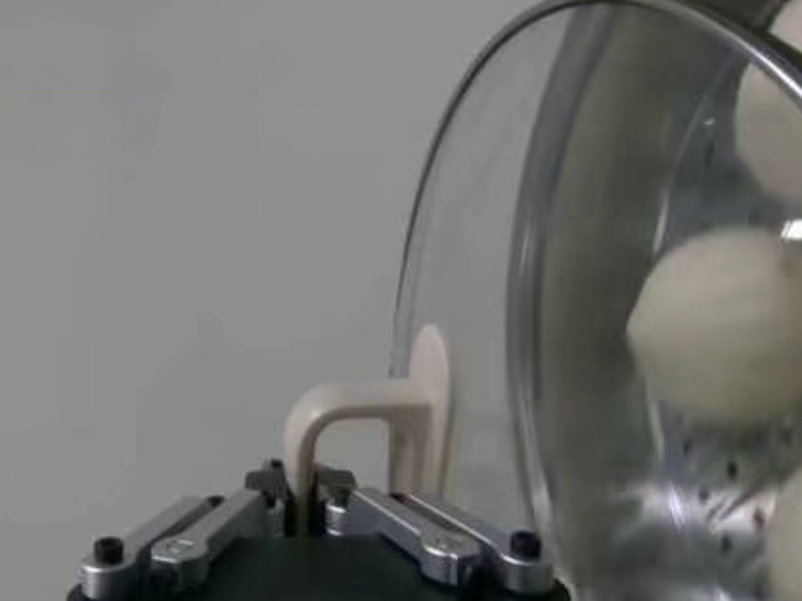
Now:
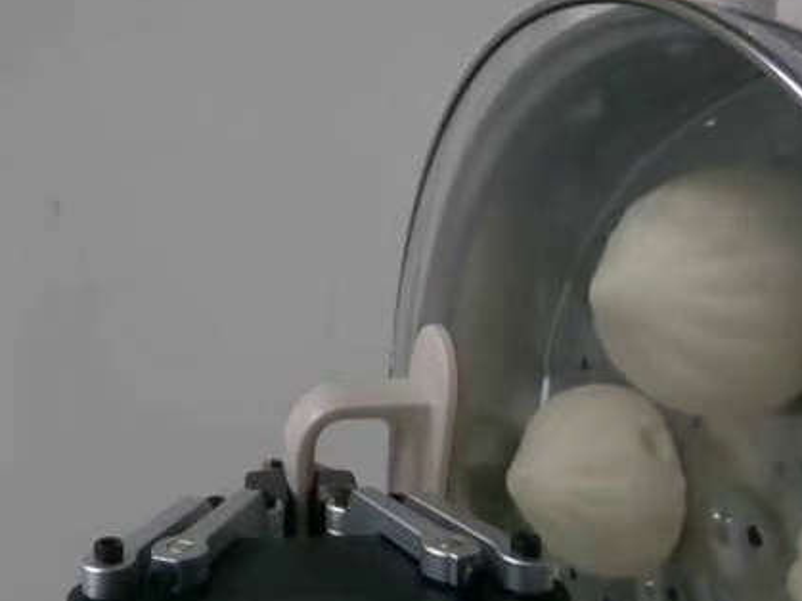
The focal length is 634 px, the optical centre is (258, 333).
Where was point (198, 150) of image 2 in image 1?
[283, 68]
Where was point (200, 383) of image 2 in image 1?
[285, 301]
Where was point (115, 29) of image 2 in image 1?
out of view
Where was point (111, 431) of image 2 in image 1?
[199, 349]
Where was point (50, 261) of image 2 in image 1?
[139, 182]
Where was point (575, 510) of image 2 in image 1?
[712, 346]
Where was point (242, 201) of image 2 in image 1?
[327, 118]
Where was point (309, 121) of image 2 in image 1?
[394, 35]
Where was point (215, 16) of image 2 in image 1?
out of view
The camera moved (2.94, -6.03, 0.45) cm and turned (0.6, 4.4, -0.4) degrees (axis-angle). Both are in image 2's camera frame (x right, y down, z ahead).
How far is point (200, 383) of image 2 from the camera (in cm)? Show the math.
In image 1: (285, 301)
Lens distortion: small
Without the rotation = (285, 301) rotated by (-0.6, -4.4, 0.4) degrees = (236, 308)
Shift in y = 308 - 383 = -75 px
Pixels from centre = 308 - 333 = -25 px
Depth = (focal length * move down - pixels from centre * move ahead) / shift = (634 * (-6.03) - (-25) * 0.45) / (-75) = (-3823.02 - (-11.25)) / (-75) = -3811.77 / (-75) = 50.8 cm
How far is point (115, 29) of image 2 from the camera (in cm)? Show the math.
In image 1: out of view, so can't triangulate
Depth ≈ 47.3 cm
